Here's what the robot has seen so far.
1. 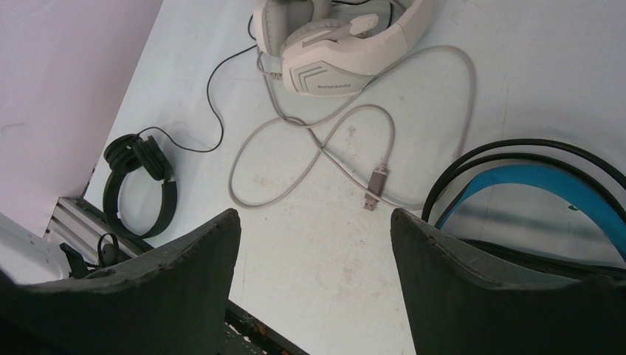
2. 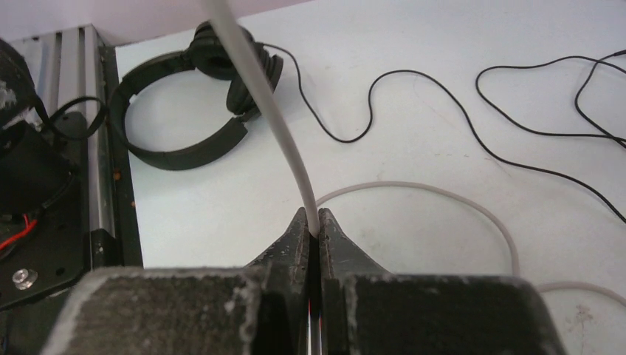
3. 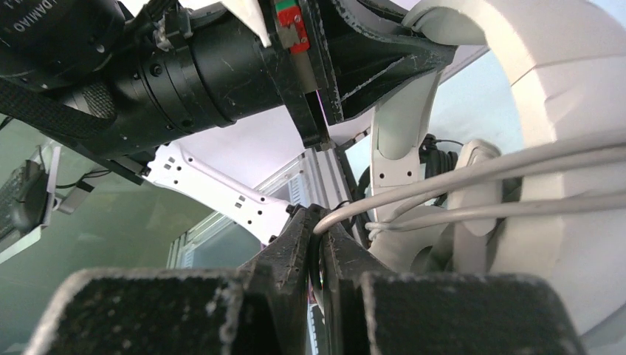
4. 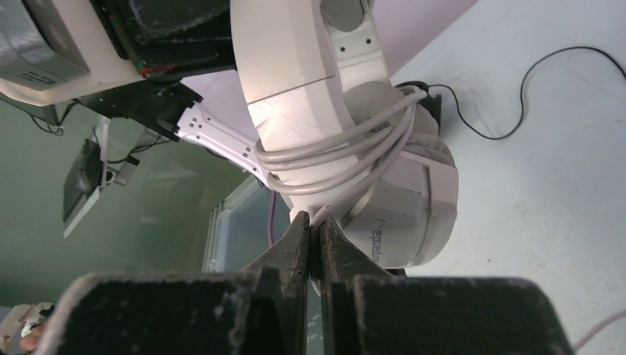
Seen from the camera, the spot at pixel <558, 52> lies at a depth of 16.2 inches.
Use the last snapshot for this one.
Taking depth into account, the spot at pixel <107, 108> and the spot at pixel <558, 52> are 20.4 inches apart.
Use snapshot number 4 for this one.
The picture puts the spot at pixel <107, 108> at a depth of 9.5 inches.
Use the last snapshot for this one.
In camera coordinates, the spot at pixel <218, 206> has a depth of 41.5 inches.
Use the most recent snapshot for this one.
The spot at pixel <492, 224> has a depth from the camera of 15.0 inches.
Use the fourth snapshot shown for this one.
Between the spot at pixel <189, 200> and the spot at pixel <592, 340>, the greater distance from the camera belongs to the spot at pixel <189, 200>.
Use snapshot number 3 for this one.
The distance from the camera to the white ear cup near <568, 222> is 3.1 inches.
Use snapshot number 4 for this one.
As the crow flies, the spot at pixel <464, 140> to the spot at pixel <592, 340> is 10.7 inches.
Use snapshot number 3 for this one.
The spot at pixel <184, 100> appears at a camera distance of 5.9 inches.
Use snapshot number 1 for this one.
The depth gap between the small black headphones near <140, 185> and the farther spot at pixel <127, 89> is 5.8 inches.
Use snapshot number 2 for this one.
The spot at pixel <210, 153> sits 11.4 inches from the camera.
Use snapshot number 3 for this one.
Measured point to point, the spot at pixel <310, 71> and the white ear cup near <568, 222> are 4.1 inches apart.
